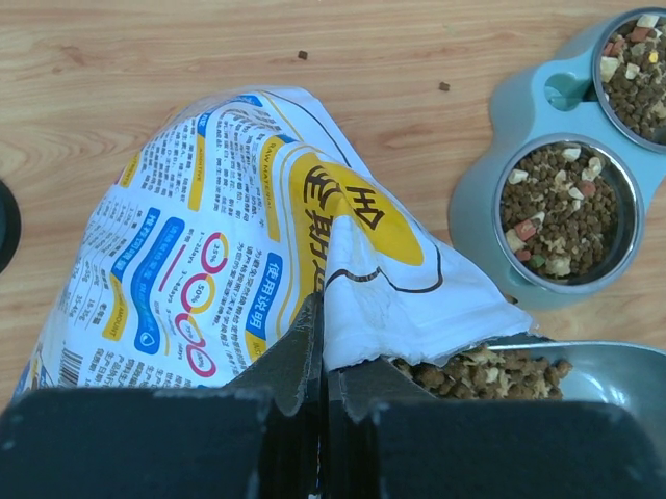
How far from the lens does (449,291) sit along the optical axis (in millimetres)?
151

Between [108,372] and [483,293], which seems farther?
[108,372]

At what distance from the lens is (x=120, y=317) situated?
0.193 meters

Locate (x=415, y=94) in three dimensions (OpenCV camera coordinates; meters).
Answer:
(0.077, -0.145, 0.421)

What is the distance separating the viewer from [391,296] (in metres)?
0.134

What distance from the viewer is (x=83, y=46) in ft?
1.279

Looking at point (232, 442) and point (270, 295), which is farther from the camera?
point (270, 295)

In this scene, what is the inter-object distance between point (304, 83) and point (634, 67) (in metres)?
0.296

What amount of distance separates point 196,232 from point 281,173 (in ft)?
0.157

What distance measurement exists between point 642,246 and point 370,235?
401 millimetres

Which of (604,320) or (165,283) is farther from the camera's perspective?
(604,320)

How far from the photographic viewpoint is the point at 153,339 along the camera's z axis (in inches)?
7.29

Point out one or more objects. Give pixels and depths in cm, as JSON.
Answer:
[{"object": "cartoon-cat bag", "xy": [223, 239], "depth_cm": 18.7}, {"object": "grey metal scoop", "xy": [644, 395], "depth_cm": 19.3}, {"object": "blue-grey double feeder", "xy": [478, 198], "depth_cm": 37.9}]

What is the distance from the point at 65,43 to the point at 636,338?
23.06 inches

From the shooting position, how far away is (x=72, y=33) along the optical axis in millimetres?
390

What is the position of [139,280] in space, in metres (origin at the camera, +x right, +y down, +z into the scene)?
(-0.084, 0.013, 0.194)

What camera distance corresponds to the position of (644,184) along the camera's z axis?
0.380m

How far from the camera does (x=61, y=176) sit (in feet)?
1.240
